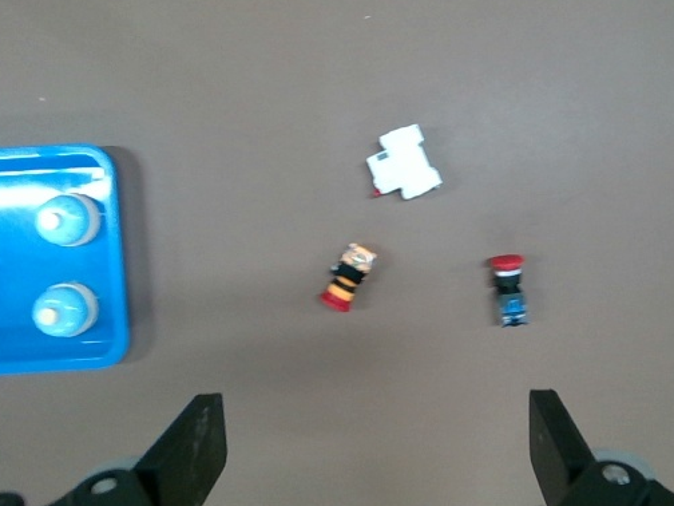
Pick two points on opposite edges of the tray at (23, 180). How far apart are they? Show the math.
True size ≈ 26.2 cm
Edge pixels: (54, 146), (54, 370)
Size in pixels = 370 - 146 = 224 px
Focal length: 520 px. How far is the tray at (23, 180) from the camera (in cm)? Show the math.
Depth = focal length · true size / size in pixels = 520 · 26.2 / 224 = 60.8 cm
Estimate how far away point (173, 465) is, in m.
0.117
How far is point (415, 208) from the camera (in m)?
0.619
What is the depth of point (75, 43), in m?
0.617
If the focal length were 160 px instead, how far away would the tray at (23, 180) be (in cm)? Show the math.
Depth = focal length · true size / size in pixels = 160 · 26.2 / 224 = 18.7 cm
